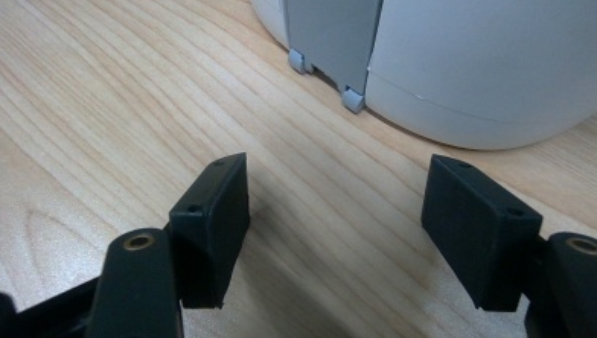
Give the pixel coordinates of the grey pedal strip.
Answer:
[334,37]

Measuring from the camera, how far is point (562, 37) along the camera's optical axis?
0.072m

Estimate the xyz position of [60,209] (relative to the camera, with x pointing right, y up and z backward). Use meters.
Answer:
(-0.080, -0.014, -0.112)

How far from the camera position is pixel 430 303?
95 mm

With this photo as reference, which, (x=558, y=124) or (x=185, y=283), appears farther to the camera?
(x=558, y=124)

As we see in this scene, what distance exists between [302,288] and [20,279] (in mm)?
85

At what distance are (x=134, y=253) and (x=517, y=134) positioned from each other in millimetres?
111

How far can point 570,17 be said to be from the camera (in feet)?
0.225

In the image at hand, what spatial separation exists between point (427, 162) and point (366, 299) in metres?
0.053

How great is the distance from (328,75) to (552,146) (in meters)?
0.087

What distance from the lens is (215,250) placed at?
0.069 meters

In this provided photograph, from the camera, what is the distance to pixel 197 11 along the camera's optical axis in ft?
0.531

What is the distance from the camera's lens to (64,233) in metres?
0.108

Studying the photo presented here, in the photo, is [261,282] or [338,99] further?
[338,99]

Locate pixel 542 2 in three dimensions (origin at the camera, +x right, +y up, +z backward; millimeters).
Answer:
(51, 35, -67)

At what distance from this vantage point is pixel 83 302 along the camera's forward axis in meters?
0.062

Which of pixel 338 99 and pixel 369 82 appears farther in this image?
pixel 338 99

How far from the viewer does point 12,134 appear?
128 mm
